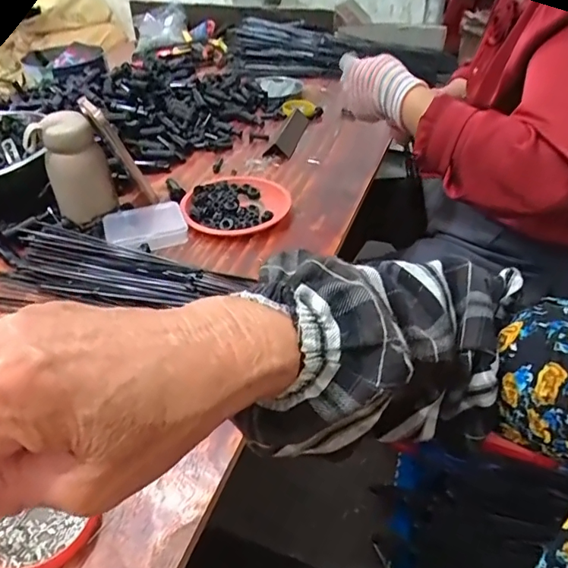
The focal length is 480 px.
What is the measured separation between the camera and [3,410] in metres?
0.141

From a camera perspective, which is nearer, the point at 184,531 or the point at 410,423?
the point at 410,423

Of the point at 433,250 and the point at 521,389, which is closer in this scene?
the point at 521,389

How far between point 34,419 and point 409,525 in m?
1.102

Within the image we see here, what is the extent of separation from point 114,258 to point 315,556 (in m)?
0.852

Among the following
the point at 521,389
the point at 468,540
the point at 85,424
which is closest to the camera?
the point at 85,424

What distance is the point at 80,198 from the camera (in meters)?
0.659

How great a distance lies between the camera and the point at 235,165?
0.831 m

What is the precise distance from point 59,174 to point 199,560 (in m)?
0.500

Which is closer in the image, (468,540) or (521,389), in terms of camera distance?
(521,389)

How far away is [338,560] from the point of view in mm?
1071

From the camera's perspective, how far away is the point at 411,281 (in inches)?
11.08

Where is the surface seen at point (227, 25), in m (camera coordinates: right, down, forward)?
(-0.160, -0.730, 1.363)

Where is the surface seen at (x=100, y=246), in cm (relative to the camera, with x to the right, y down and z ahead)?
(-23.1, -4.7, 60.7)

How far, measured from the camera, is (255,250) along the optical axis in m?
0.639

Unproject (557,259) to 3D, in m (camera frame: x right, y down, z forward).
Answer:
(0.426, -0.038, 0.751)

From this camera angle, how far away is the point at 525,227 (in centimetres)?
69.8

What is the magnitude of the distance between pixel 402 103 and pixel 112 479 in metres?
0.558

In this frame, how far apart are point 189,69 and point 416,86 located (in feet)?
2.567

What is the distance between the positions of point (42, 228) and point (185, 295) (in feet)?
0.744

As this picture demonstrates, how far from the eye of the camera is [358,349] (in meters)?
0.212

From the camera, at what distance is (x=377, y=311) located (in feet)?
0.705

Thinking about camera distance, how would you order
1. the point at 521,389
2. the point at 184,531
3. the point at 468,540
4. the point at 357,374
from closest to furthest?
the point at 357,374 → the point at 521,389 → the point at 184,531 → the point at 468,540
